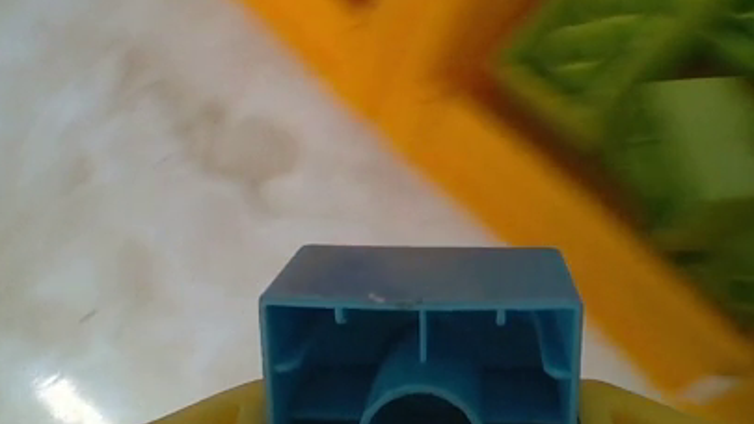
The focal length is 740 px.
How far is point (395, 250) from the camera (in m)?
0.100
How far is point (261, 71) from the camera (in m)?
0.242
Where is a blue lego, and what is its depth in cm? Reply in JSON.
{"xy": [425, 365], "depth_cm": 8.3}
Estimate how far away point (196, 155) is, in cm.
24.0
